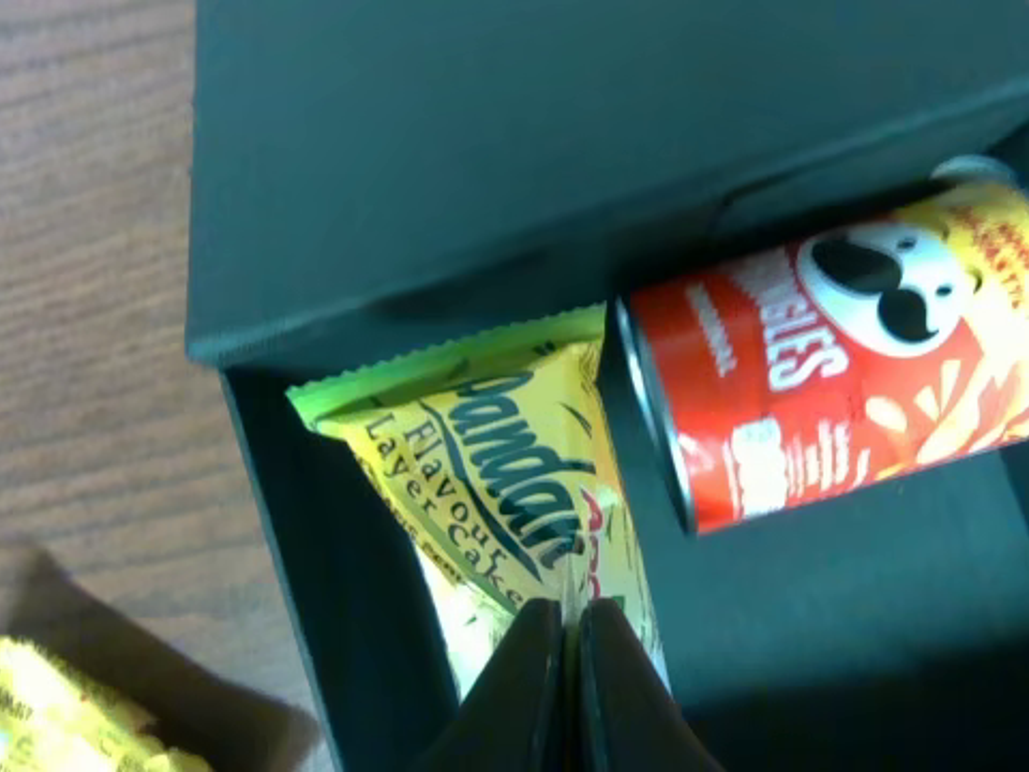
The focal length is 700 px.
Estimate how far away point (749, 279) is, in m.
0.165
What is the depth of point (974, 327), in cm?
15.2
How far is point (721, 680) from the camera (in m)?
0.218
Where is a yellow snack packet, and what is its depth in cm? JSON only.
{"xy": [26, 717], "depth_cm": 20.1}
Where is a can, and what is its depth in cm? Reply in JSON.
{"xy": [897, 344], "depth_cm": 15.3}
